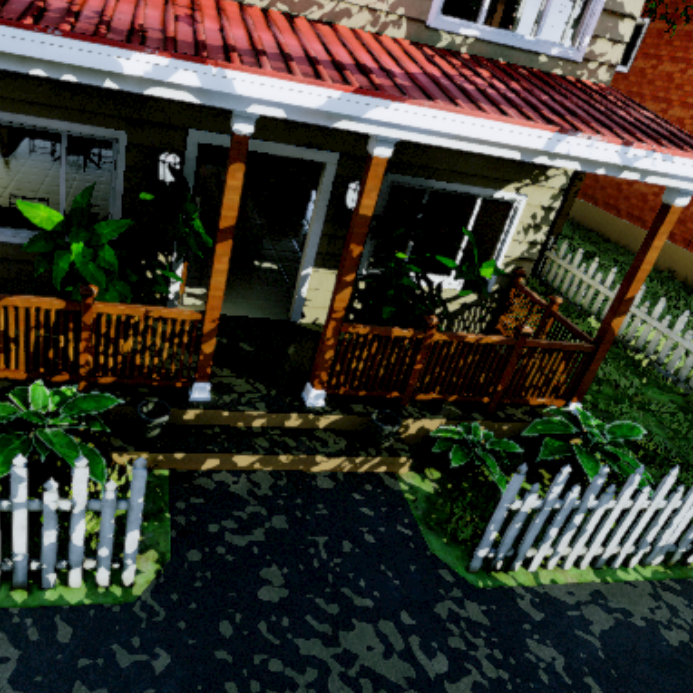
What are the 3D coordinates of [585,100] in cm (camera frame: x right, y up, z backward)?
(240, 254, -617)

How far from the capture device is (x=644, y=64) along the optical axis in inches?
668

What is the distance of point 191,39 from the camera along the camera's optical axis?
426 centimetres

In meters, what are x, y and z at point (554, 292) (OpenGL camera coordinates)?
(4.11, 1.12, -12.29)

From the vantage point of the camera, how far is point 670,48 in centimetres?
1624

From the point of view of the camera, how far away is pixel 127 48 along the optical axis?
12.3 feet

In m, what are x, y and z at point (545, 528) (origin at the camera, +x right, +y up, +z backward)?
(1.85, -1.73, -5.93)

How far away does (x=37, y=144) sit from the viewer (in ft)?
39.5

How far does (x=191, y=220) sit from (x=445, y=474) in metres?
3.72

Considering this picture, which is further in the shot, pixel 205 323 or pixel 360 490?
pixel 360 490

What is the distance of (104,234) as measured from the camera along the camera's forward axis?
472 centimetres

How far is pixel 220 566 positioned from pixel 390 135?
12.3 ft

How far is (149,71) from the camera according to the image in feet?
12.7

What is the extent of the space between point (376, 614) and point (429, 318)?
2.79 meters

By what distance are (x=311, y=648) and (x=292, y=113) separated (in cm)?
399

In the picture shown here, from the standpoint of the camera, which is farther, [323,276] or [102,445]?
[323,276]

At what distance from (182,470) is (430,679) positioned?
2.64 meters

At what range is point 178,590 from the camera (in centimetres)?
438

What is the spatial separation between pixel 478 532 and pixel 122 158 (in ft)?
17.3

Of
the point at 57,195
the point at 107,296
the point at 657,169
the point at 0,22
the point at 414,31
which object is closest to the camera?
the point at 0,22

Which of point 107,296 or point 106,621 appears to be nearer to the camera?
point 106,621

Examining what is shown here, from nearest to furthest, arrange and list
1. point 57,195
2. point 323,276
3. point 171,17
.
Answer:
1. point 171,17
2. point 323,276
3. point 57,195

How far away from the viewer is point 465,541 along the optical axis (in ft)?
18.7
